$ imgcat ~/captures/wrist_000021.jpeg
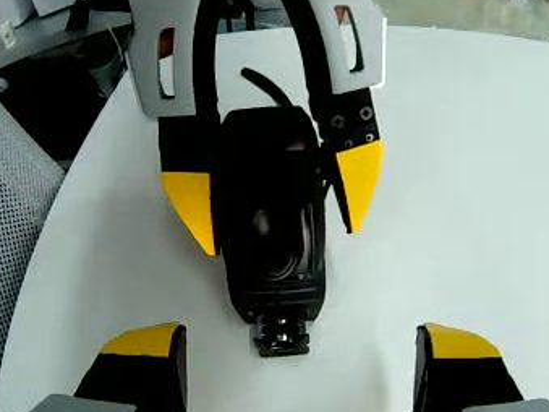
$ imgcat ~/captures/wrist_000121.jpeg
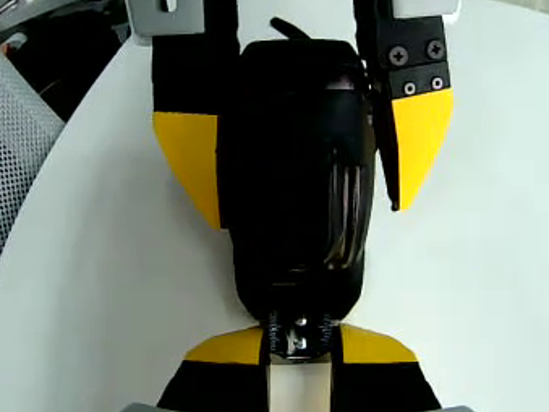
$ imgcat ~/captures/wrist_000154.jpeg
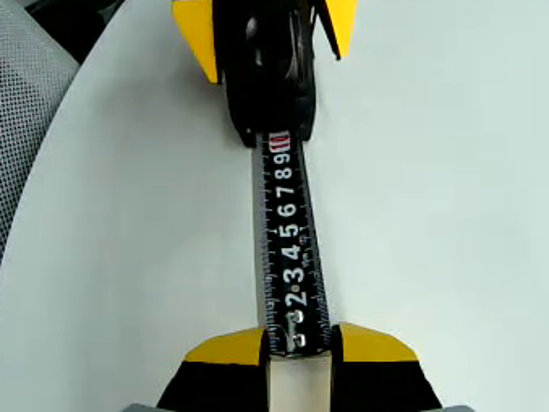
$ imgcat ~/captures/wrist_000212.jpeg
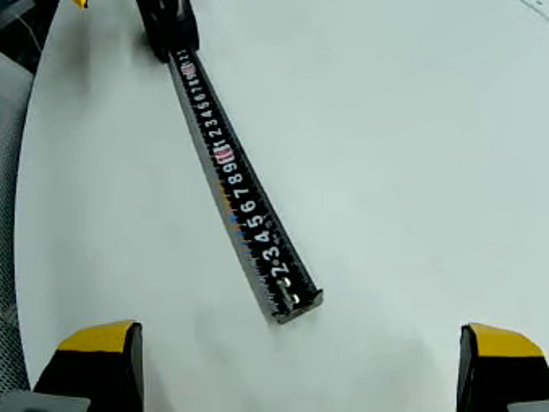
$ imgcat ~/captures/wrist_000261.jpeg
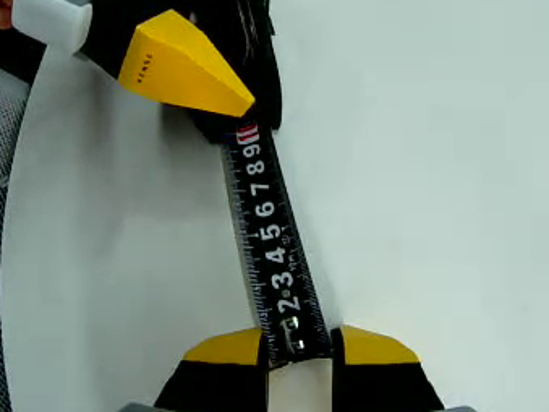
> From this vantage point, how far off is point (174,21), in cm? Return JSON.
{"answer_cm": 11}
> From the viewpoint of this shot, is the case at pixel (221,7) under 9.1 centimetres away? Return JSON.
{"answer": false}
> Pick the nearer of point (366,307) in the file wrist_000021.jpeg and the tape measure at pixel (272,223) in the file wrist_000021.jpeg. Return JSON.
{"answer": "tape measure at pixel (272,223) in the file wrist_000021.jpeg"}
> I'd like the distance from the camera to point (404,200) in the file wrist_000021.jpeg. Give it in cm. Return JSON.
{"answer_cm": 21}
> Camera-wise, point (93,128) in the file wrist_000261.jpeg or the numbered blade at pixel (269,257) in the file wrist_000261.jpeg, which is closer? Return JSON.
{"answer": "numbered blade at pixel (269,257) in the file wrist_000261.jpeg"}
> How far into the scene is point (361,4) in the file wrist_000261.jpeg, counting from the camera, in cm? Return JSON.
{"answer_cm": 18}
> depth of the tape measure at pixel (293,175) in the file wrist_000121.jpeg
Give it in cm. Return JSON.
{"answer_cm": 9}
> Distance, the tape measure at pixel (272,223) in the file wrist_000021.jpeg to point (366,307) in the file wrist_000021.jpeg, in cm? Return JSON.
{"answer_cm": 8}
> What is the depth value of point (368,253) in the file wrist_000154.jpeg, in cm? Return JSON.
{"answer_cm": 14}
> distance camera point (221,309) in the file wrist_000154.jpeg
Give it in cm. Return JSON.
{"answer_cm": 14}
